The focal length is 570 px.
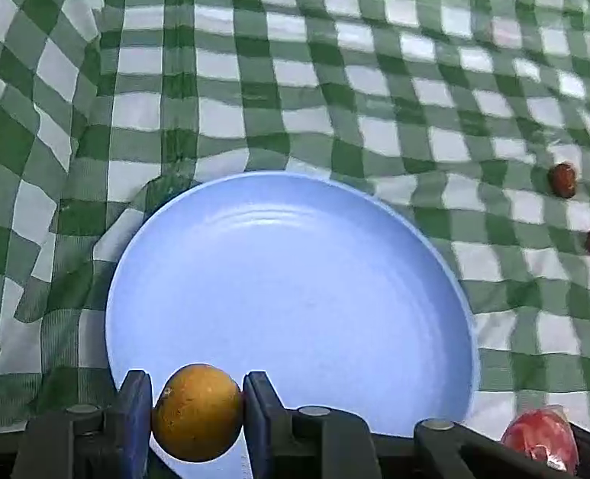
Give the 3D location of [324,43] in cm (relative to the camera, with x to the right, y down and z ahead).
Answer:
(2.8, -16.7, 46.7)

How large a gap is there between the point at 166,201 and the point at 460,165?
0.230 m

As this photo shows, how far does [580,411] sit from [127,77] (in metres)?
0.388

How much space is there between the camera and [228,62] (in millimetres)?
423

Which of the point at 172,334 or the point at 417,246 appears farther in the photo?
the point at 417,246

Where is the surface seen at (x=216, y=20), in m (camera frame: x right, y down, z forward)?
(-0.062, -0.185, 0.450)

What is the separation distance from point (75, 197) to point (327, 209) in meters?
0.152

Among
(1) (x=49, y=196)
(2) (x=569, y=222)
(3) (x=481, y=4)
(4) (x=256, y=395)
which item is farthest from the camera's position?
(3) (x=481, y=4)

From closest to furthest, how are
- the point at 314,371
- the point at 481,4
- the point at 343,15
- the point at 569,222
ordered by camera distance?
1. the point at 314,371
2. the point at 569,222
3. the point at 343,15
4. the point at 481,4

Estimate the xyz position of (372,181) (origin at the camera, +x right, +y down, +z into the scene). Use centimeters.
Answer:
(5.4, -4.0, 39.0)

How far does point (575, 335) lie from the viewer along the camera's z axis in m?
0.362

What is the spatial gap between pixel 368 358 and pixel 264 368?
6.0cm

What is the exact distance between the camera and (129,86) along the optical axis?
1.248ft

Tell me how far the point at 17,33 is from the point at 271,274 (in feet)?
0.666

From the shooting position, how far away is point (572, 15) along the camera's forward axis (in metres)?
0.556

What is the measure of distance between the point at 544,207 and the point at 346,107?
0.583 feet

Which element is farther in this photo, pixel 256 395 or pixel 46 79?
pixel 46 79

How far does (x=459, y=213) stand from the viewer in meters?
0.398

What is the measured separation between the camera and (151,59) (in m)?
0.403

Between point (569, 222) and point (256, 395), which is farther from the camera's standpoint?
point (569, 222)

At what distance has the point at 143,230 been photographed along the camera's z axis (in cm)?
29.0

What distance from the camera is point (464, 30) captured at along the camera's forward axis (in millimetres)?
540

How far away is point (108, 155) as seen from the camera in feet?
1.126
